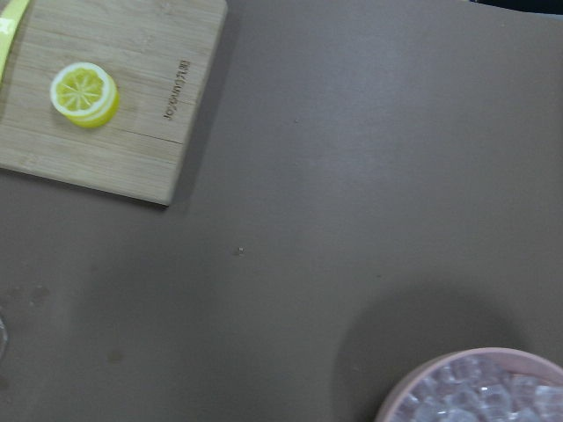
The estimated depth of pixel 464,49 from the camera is 19 in.
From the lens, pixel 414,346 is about 16 in away.
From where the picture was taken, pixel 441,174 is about 17 in away.
